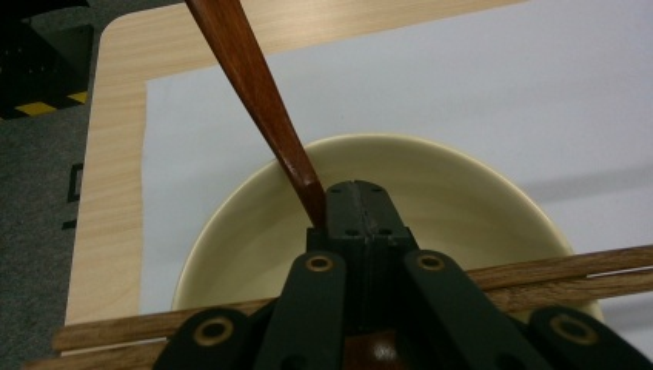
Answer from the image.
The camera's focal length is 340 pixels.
[request] What is the direct line distance between the brown spoon at (254, 93) and the small cream bowl at (462, 165)?
[A] 7.2 centimeters [B] 12.9 centimeters
[reply] [A] 7.2 centimeters
[request] Farther one, the brown spoon at (254, 93) or the surface at (384, 79)?
[A] the brown spoon at (254, 93) [B] the surface at (384, 79)
[reply] [B] the surface at (384, 79)
[request] Estimate the camera's range to the small cream bowl at (462, 165).
[A] 11.3 centimeters [B] 18.4 centimeters [C] 48.9 centimeters [D] 30.0 centimeters
[reply] [A] 11.3 centimeters
